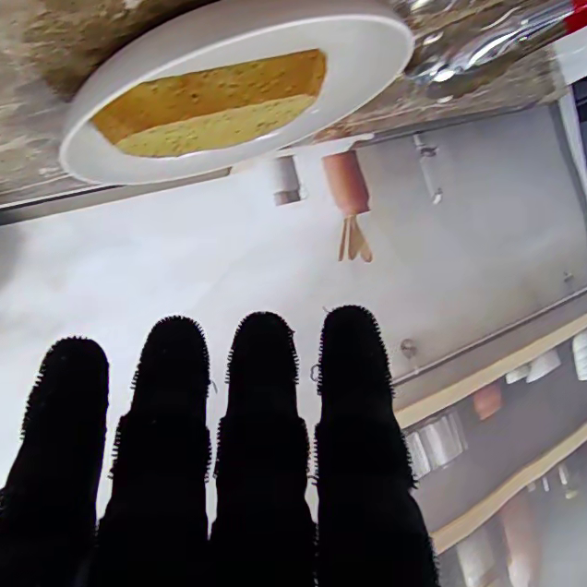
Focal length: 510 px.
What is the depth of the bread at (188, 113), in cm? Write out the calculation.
True size ≈ 16.0 cm
Edges: (99, 131), (319, 88)
Apparent size = √((319 - 99)² + (131 - 88)²) = 224 px
Distance = focal length · true size / apparent size = 510 · 16.0 / 224 = 36.4 cm
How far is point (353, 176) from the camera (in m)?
0.82
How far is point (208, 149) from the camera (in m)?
0.41
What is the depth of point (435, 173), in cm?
88.8
